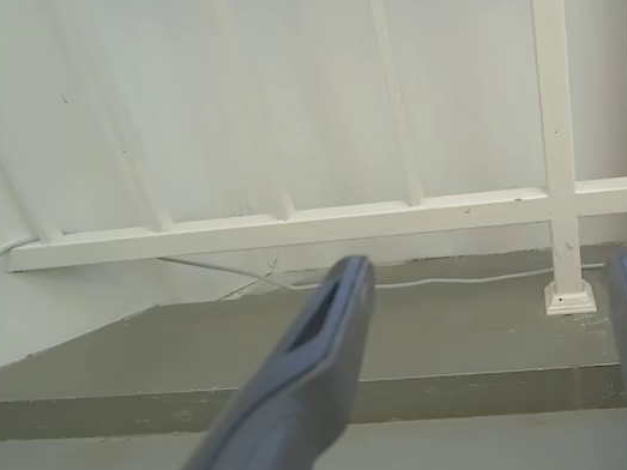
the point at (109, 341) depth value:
1093 mm.
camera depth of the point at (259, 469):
74 mm.
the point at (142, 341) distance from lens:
1063 mm.
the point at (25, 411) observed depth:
1004 mm.
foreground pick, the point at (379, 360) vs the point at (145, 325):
The point at (379, 360).
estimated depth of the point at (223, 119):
1114 mm.
